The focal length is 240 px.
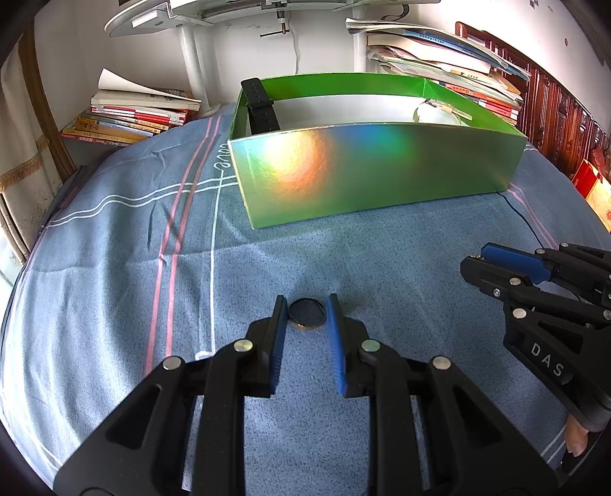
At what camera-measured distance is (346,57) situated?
1.379 feet

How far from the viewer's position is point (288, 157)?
0.428 ft

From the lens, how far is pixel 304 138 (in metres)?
0.123

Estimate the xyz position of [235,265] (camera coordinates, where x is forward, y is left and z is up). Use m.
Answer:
(0.153, 0.047, -0.015)

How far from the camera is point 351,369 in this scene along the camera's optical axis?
2.68 inches

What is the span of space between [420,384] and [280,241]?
12.6 centimetres

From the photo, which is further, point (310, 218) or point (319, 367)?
point (310, 218)

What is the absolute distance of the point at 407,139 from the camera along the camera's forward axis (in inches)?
5.18

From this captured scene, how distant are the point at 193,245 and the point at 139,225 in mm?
82

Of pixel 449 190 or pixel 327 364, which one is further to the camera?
pixel 449 190

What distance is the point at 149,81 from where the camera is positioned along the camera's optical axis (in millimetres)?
355

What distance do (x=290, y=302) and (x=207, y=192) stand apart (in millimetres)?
141

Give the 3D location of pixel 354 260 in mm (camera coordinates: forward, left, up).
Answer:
(150, -32, -11)

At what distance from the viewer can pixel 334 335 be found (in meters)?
0.087

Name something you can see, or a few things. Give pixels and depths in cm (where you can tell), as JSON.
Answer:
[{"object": "shiny green box", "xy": [374, 172], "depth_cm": 15.0}, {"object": "thin black cable", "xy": [527, 221]}, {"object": "black watch strap", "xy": [262, 107], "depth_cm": 16.8}, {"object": "dark round ring", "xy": [306, 312]}]

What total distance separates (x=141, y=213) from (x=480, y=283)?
0.295 m

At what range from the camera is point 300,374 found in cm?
10.6

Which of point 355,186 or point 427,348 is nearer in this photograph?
point 427,348
